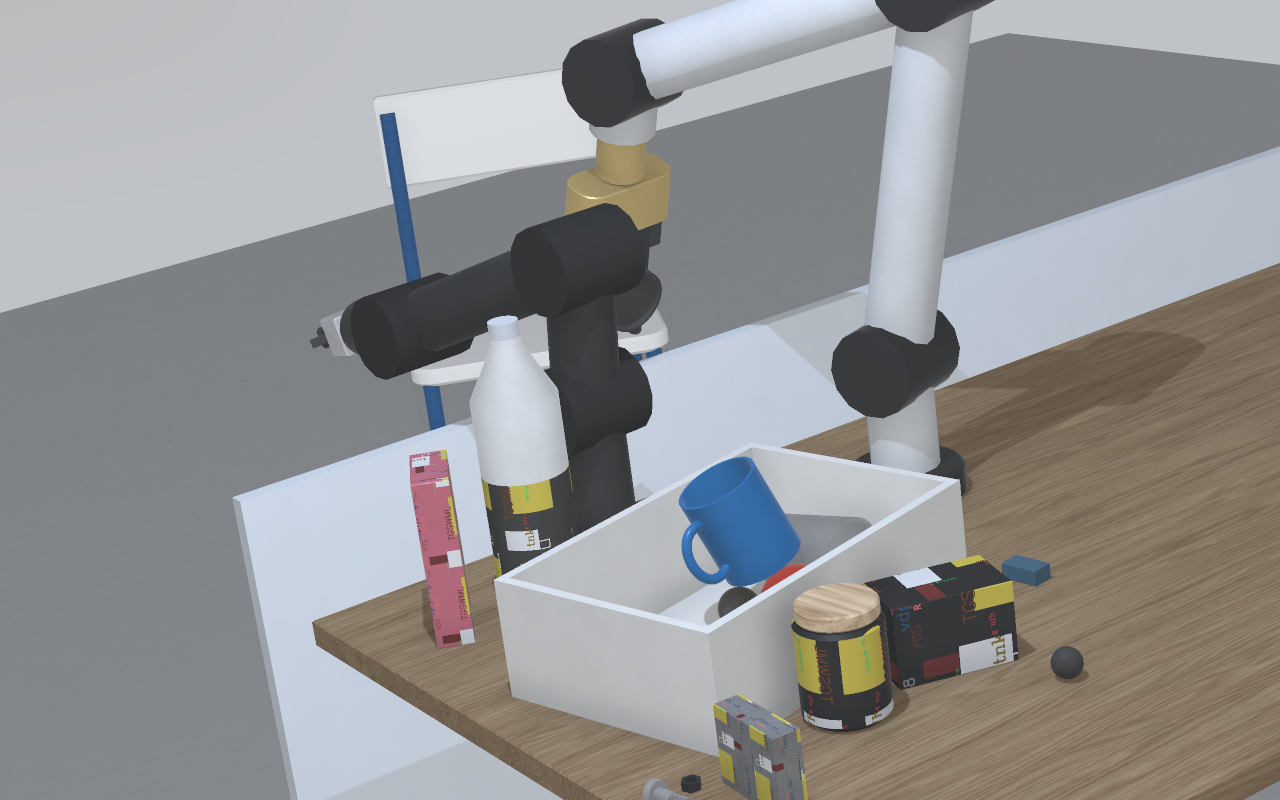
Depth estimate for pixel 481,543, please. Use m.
2.72
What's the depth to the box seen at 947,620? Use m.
2.17
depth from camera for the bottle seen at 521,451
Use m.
2.34
